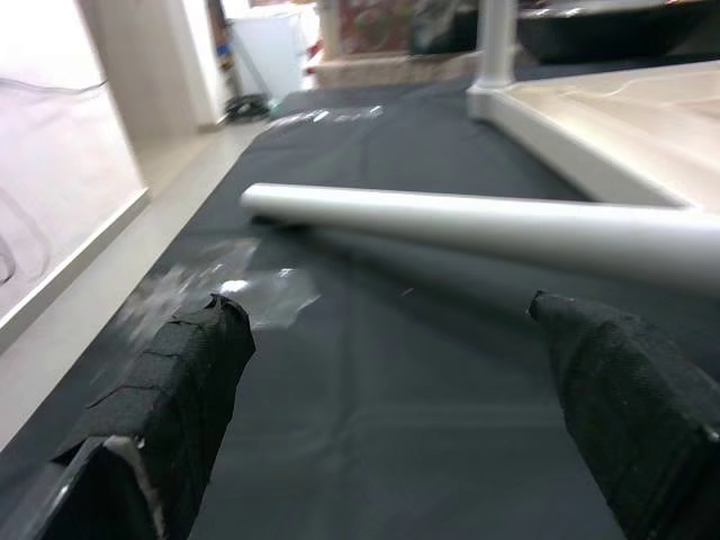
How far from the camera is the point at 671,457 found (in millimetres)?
62

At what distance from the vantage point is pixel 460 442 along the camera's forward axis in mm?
191

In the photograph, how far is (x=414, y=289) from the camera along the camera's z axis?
287 millimetres

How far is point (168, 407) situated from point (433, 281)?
0.238m

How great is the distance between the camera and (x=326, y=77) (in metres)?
1.187

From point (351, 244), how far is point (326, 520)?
0.207 metres

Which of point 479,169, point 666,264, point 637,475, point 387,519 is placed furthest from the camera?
point 479,169

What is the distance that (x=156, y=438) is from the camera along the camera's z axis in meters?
0.064

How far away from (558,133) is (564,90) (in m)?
0.166

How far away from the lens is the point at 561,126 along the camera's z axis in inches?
16.90

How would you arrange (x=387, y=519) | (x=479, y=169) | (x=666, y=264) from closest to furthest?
1. (x=387, y=519)
2. (x=666, y=264)
3. (x=479, y=169)

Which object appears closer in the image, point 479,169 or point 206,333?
point 206,333

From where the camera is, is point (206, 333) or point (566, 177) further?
point (566, 177)

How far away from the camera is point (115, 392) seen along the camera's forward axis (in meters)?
0.067

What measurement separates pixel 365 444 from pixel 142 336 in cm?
15.1

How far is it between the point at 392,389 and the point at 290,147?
1.375 ft

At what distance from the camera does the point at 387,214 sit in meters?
0.299

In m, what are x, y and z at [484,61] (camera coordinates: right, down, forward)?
(0.155, -0.269, 0.579)

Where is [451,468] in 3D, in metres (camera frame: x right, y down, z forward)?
(0.035, 0.078, 0.181)

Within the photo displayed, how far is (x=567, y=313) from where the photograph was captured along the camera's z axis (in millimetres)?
90

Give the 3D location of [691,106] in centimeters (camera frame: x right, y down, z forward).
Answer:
(31.8, -16.1, 43.8)

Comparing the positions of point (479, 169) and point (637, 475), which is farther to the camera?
point (479, 169)

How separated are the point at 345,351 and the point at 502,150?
0.346 meters
